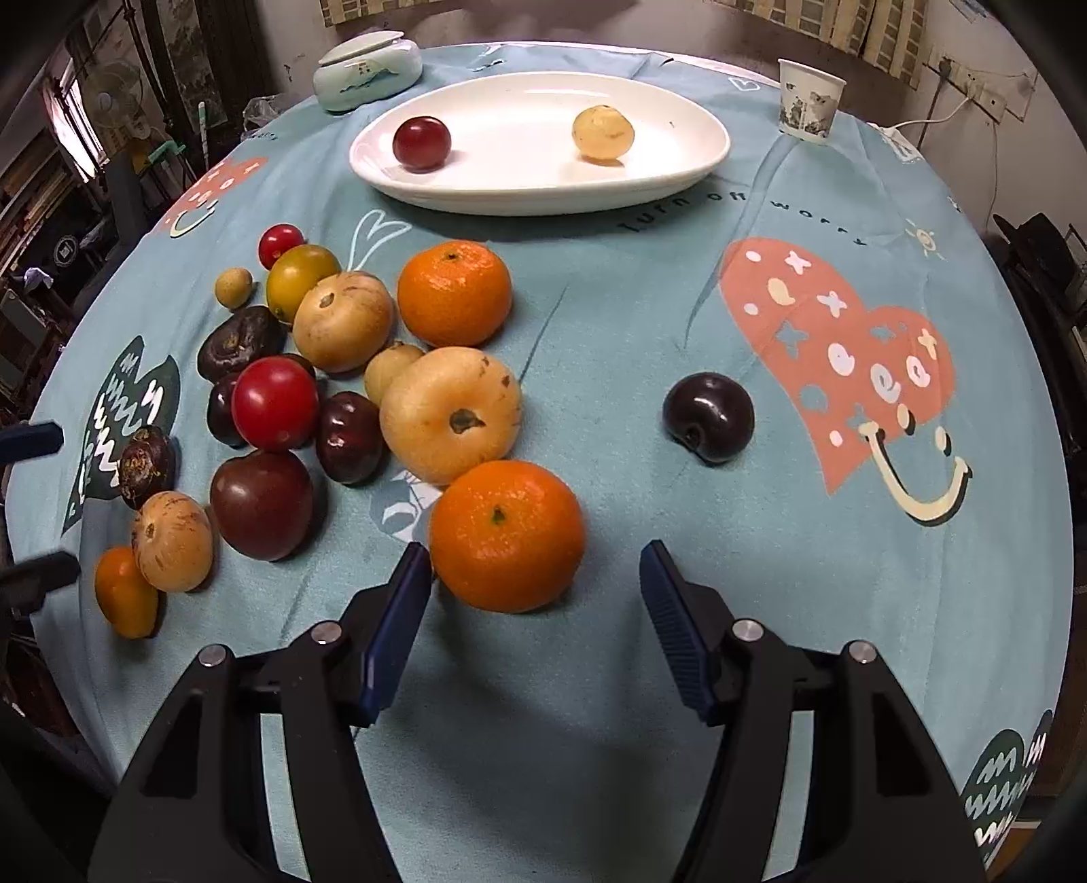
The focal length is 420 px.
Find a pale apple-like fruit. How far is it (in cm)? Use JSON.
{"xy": [450, 412], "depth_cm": 12.2}
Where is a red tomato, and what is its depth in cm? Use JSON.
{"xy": [277, 403], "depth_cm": 11.0}
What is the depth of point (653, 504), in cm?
13.5
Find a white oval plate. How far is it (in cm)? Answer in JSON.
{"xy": [515, 160], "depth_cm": 22.4}
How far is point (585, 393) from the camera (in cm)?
15.3
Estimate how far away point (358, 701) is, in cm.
6.0
